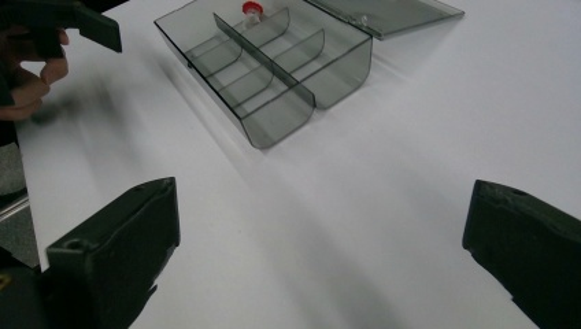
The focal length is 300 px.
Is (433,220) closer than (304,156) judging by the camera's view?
Yes

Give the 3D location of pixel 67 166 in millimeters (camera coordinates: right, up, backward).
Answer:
(-204, -1, -271)

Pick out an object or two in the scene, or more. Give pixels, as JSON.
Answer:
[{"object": "red cap", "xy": [251, 7]}]

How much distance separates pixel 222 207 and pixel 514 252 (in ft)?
0.59

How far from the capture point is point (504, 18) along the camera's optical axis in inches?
10.58

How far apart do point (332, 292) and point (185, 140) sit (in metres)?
0.17

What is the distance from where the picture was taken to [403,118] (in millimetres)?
231

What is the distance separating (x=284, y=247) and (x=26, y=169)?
0.871 ft

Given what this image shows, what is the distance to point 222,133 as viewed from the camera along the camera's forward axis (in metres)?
0.26

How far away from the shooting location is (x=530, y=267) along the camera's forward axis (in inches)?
2.61

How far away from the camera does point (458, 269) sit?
16.7 cm

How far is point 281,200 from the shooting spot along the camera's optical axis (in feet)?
0.70

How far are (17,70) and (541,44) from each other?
0.46 meters

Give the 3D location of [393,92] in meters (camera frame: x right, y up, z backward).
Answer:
(0.087, 0.061, -0.247)

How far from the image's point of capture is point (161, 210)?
0.08 meters

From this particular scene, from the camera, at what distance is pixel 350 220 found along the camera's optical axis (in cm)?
19.5

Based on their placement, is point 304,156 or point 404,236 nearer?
point 404,236

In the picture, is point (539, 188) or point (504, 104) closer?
point (539, 188)
